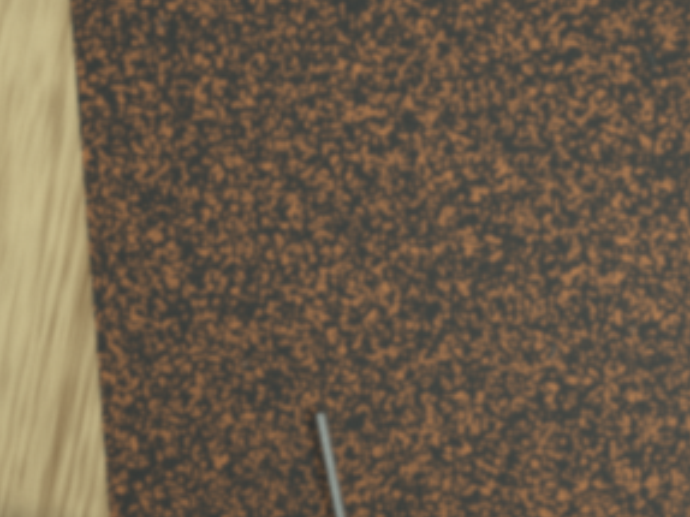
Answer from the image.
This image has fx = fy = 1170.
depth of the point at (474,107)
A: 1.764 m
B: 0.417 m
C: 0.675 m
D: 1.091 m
B
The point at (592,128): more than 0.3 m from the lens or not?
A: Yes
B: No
A
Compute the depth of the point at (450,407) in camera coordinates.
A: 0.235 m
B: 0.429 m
B
